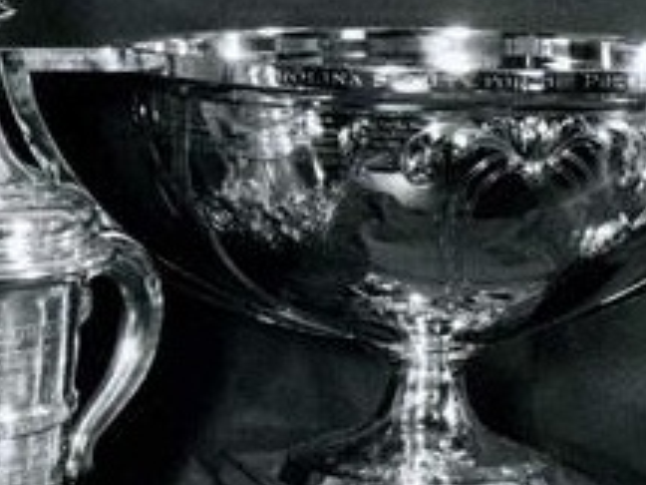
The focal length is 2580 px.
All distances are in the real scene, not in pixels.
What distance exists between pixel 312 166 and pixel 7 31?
0.32 m

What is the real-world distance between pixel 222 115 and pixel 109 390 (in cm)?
18

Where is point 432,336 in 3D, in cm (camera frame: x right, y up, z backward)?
(7, -6, -162)

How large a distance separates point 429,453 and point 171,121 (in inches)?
10.3

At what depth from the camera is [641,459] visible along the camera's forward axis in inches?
74.0

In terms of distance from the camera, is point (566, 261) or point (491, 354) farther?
point (491, 354)

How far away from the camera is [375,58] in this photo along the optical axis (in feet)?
5.78

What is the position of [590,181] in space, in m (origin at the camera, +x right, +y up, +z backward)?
(0.16, 0.04, -1.54)

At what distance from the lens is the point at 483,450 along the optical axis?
1636mm

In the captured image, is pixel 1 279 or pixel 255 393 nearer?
pixel 1 279

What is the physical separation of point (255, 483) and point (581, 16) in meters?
0.43

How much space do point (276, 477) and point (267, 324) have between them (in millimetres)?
183

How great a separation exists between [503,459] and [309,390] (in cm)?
25

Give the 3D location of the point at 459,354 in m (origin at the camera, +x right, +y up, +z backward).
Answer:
(0.09, -0.07, -1.65)

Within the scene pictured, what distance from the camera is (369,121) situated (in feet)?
4.93

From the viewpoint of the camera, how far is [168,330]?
71.2 inches

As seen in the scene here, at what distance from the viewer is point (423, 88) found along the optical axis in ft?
4.88

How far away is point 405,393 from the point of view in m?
1.64

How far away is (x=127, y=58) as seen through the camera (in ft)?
5.28

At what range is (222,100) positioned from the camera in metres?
1.55

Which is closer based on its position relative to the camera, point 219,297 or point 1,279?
point 1,279
